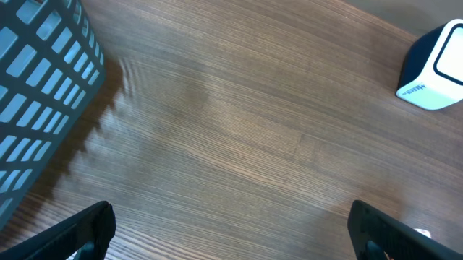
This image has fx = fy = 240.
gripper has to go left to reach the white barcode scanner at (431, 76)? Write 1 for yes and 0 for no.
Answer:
0
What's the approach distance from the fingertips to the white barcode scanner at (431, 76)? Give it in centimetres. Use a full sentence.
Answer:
The approach-axis offset between the TCP and the white barcode scanner at (431, 76) is 30.1 cm.
